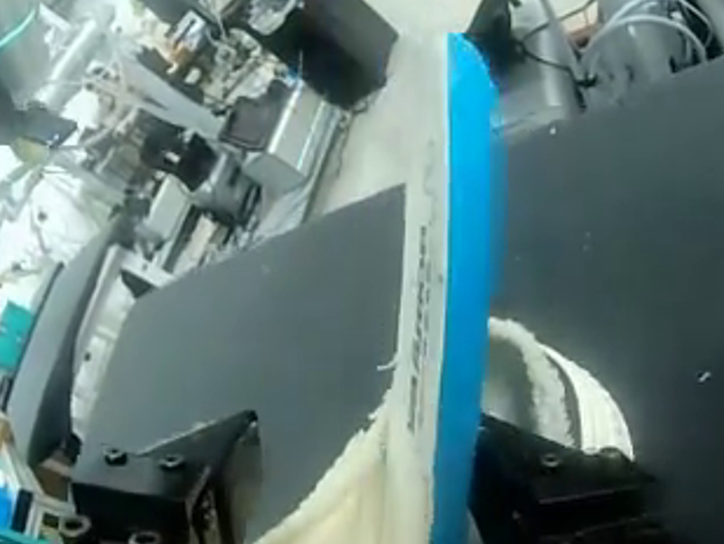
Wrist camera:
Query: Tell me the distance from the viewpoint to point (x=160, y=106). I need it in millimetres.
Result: about 1969mm
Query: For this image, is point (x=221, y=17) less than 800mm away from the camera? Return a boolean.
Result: false
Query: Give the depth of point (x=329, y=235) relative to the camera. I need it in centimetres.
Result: about 32.8cm
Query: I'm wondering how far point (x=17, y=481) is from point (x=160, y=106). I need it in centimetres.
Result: about 162.7cm
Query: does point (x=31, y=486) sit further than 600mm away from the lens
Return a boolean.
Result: true
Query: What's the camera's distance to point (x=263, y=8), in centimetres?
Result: about 194.8cm
